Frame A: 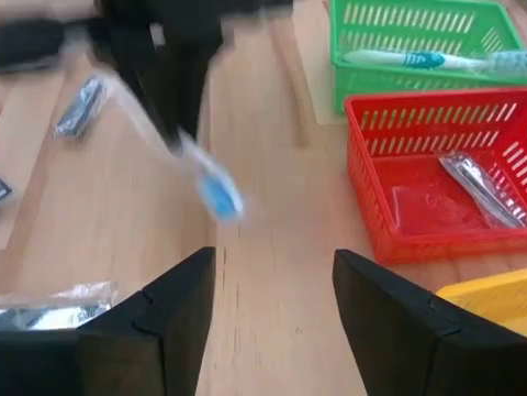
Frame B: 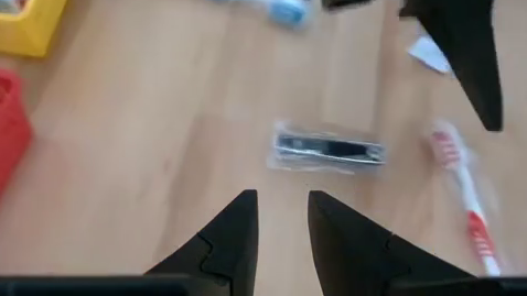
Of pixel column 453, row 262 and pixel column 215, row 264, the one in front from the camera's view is pixel column 215, row 264.
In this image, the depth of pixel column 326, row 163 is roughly 26.5 cm.
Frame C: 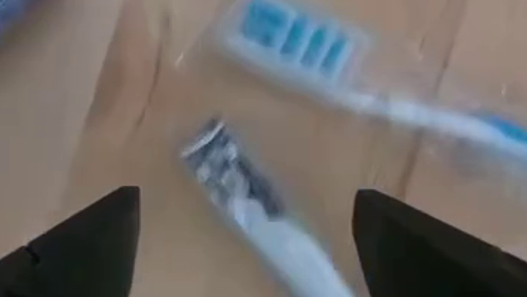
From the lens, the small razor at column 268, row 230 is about 12.7 cm away.
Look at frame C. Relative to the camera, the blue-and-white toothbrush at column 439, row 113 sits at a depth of 14.1 cm.
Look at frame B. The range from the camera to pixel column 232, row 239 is 7.4 cm.
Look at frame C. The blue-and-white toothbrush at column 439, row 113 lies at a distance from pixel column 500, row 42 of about 2.8 cm.
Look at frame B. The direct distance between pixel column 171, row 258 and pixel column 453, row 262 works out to 24.9 cm.
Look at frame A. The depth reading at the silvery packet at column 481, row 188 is 26.5 cm.
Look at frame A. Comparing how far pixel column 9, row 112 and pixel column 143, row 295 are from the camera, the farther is pixel column 9, row 112.
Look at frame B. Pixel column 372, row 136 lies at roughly 28.2 cm from the camera.
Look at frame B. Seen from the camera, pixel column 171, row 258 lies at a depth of 6.6 cm.
